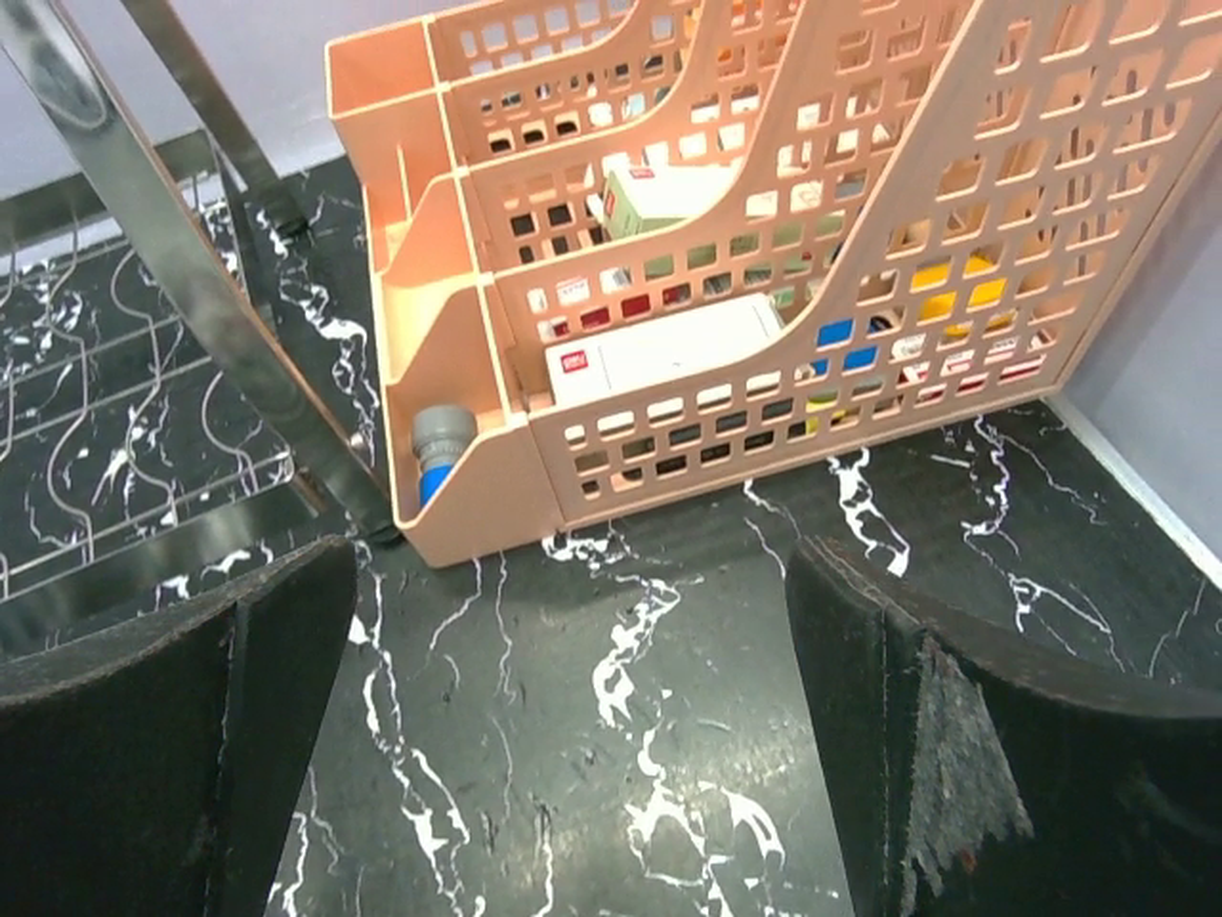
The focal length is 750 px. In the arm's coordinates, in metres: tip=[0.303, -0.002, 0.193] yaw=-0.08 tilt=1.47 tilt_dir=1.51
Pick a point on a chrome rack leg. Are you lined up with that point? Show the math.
Chrome rack leg: at (41, 37)
Where the gripper would land, going straight down: (655, 755)
Error right in the picture: about -0.142 m
Error up in the picture: about 0.145 m
Picture right, in the arm's axes = (cos(yaw), sin(yaw)) = (cos(-0.08), sin(-0.08)) = (0.997, -0.080)
Picture up, in the arm's axes = (-sin(yaw), cos(yaw)) = (0.080, 0.997)
Move = error right * picture right + error up * picture up = -0.142 * (0.997, -0.080) + 0.145 * (0.080, 0.997) = (-0.130, 0.156) m
New position = tip + move = (0.303, -0.002) + (-0.130, 0.156) = (0.173, 0.154) m
Length of the move = sqrt((-0.130)^2 + 0.156^2) = 0.203 m
Lined up (within 0.02 m)? 0.203 >= 0.02, so no
